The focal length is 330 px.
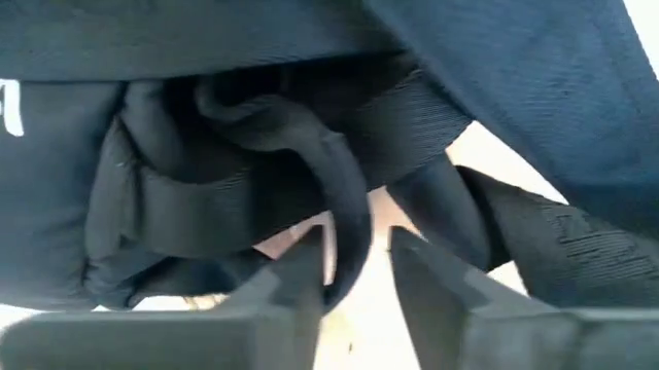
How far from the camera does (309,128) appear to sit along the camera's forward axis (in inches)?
3.32

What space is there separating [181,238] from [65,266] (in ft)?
0.137

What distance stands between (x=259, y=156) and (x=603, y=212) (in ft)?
0.341

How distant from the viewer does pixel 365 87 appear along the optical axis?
0.305ft

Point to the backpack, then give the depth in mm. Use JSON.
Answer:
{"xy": [348, 256], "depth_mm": 89}

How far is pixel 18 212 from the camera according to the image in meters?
0.095

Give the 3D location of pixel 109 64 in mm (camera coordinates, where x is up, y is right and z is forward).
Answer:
(30, -53, 81)

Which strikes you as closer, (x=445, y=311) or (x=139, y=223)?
(x=445, y=311)

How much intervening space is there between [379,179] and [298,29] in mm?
46

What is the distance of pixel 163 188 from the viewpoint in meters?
0.094

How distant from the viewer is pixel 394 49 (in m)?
0.085

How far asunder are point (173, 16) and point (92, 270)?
0.087 m

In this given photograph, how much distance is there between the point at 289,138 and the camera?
0.086 m

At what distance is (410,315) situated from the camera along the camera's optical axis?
0.267 ft

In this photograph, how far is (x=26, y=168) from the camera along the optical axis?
0.089 m

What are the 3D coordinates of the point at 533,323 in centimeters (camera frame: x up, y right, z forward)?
(-1.8, 2.6, 4.2)
